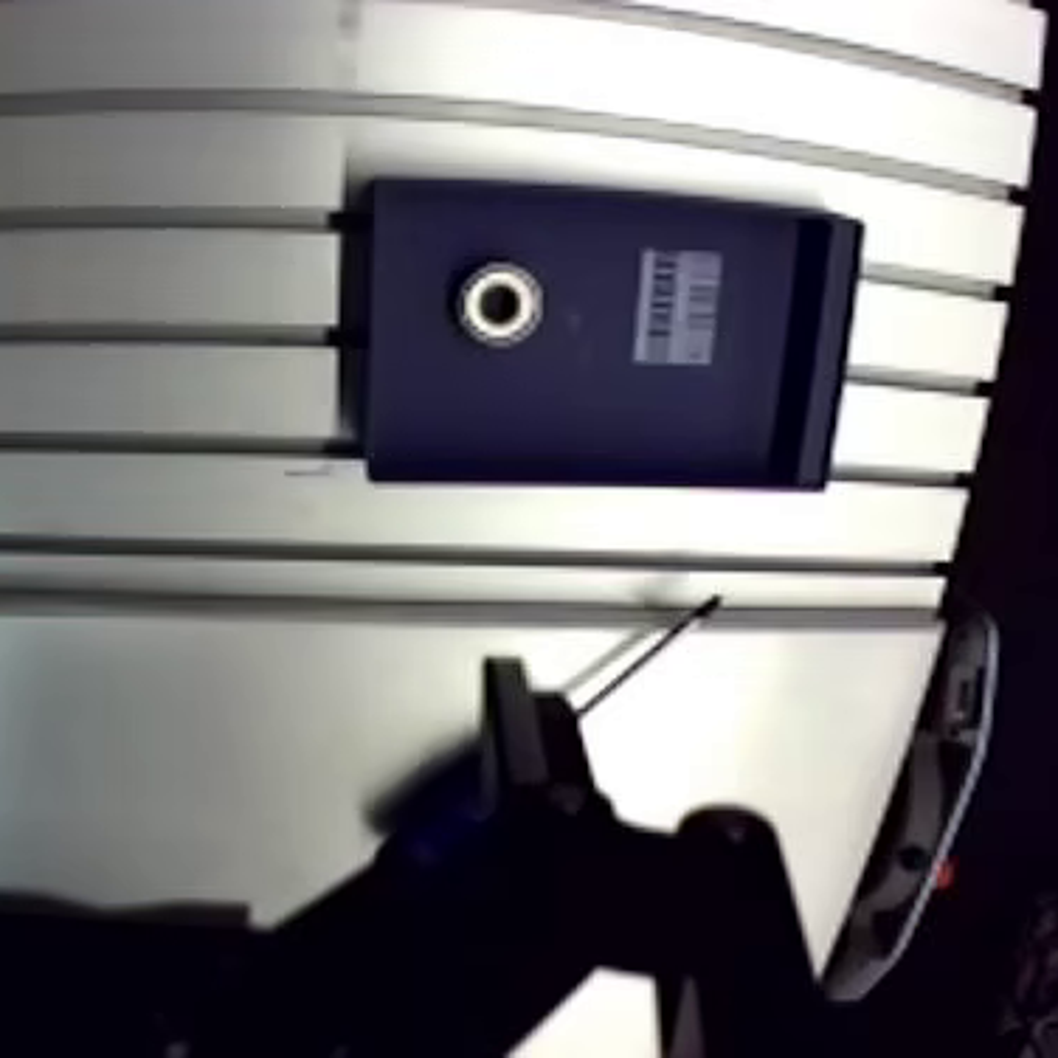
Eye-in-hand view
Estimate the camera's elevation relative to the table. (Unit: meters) The camera is at 0.454m.
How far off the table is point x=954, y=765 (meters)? It's 0.016m up.
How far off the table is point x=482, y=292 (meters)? Its height is 0.017m.
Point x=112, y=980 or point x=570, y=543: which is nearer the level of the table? Point x=570, y=543 is lower.
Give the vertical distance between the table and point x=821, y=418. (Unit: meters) Its height is 0.027m.
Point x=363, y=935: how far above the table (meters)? It's 0.379m up.
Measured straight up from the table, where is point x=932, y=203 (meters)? Its height is 0.000m.
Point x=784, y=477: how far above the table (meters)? It's 0.019m up.
